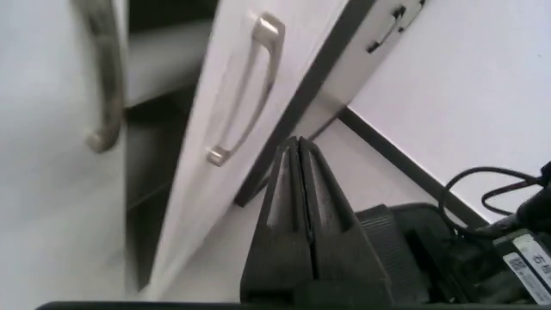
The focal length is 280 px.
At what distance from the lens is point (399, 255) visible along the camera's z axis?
246 millimetres

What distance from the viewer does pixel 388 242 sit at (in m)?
0.252
